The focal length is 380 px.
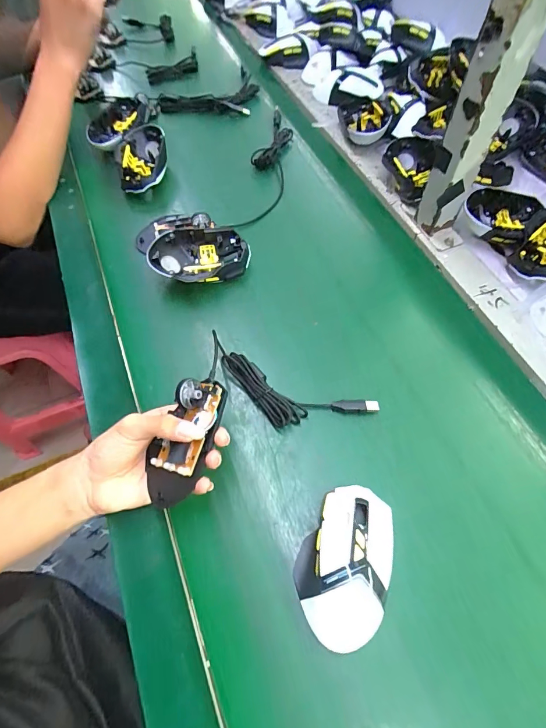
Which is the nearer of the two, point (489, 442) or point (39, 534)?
point (39, 534)

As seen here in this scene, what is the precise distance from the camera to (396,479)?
1.209 feet

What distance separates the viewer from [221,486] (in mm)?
363

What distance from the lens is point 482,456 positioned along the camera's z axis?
37.1 centimetres

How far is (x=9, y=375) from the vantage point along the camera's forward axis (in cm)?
118.6

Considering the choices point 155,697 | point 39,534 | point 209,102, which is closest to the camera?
point 155,697

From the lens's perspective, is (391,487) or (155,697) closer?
(155,697)

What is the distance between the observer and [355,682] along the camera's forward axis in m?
0.298

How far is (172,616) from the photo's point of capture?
31.6cm

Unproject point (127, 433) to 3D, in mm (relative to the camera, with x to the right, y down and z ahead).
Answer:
(-121, 57, 315)

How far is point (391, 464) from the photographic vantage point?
14.76 inches

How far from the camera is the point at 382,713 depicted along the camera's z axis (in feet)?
0.939

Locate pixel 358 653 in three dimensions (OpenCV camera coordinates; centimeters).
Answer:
(7.0, 23.5, 30.8)

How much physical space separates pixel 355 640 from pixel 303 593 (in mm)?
51

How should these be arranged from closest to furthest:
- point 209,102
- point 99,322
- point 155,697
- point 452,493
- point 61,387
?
point 155,697 → point 452,493 → point 99,322 → point 209,102 → point 61,387

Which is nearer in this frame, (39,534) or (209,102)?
(39,534)

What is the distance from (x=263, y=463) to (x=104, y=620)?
8.04 inches

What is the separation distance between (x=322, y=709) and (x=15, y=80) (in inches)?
41.82

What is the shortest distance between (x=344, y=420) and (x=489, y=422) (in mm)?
148

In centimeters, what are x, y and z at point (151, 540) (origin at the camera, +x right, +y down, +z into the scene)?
(-10.8, 15.6, 33.4)

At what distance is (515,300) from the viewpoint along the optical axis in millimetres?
452

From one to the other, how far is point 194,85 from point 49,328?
55.6cm

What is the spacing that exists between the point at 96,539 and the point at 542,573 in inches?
17.73
